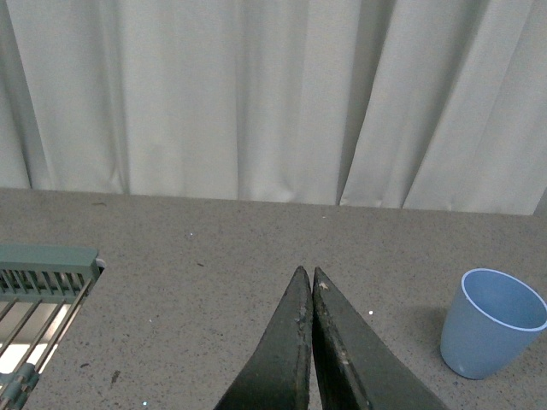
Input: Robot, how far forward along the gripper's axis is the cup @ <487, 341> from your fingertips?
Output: about 0.140 m
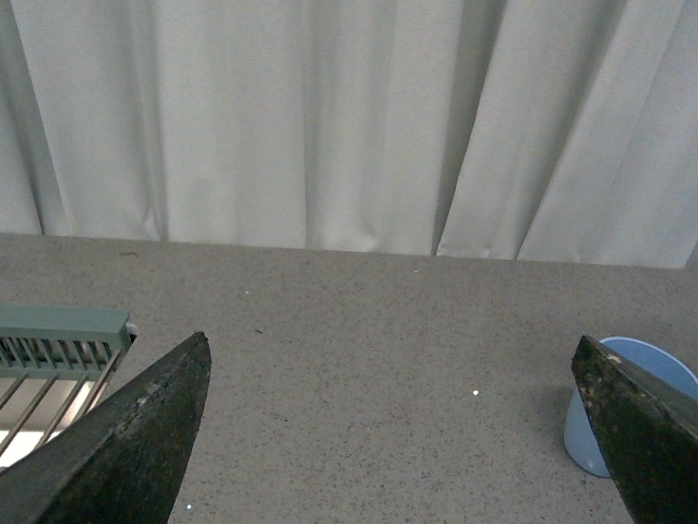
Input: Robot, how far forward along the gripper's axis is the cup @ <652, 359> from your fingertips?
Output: about 0.196 m
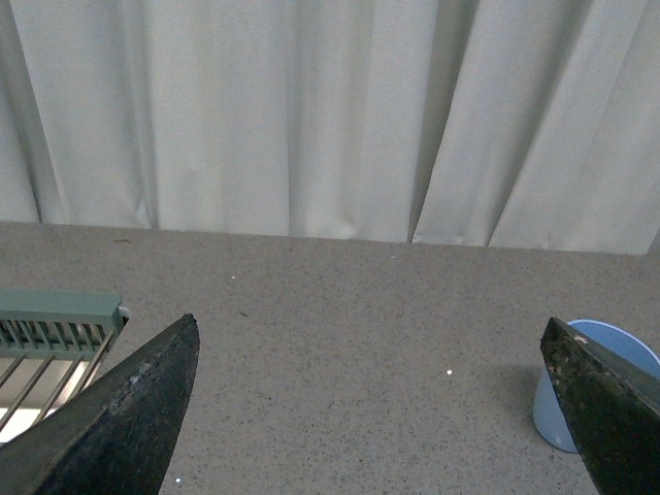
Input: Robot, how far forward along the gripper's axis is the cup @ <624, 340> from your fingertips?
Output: about 0.191 m
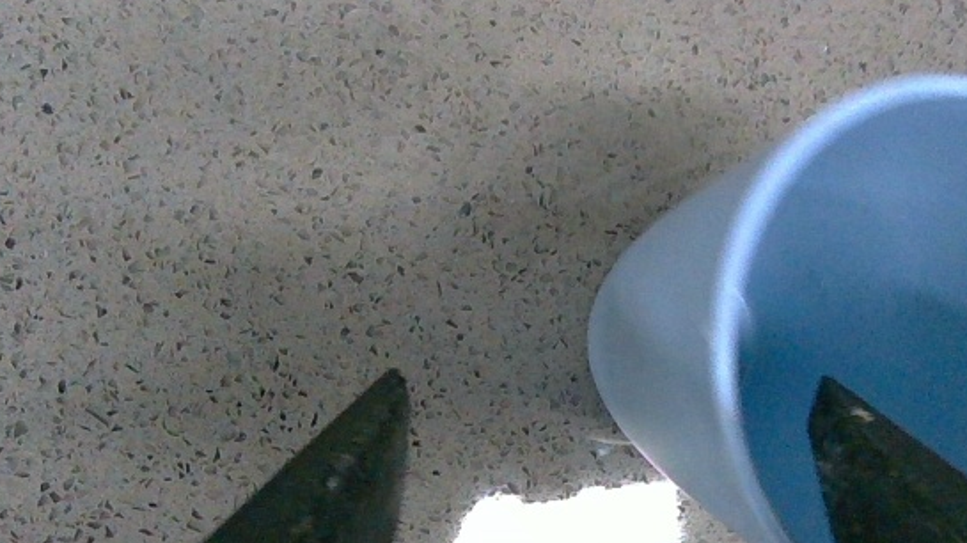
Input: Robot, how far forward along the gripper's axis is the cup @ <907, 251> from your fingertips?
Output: about 0.046 m
